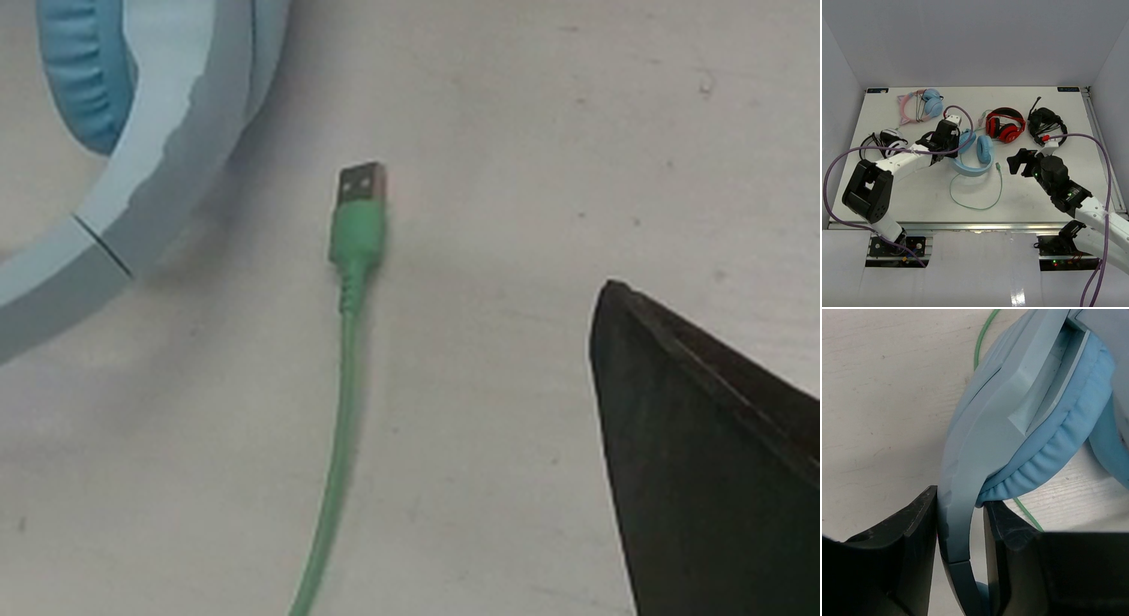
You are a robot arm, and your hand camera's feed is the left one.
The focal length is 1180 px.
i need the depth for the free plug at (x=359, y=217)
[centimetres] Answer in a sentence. Looking through the camera, the free plug at (x=359, y=217) is about 31.3 centimetres away.
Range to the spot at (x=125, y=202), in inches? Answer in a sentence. The range from the camera to the spot at (x=125, y=202) is 10.2 inches.
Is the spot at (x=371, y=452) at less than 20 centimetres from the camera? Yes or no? no
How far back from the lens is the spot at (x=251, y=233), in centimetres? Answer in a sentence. Along the camera's viewing axis, the spot at (x=251, y=233) is 33.0 centimetres out.
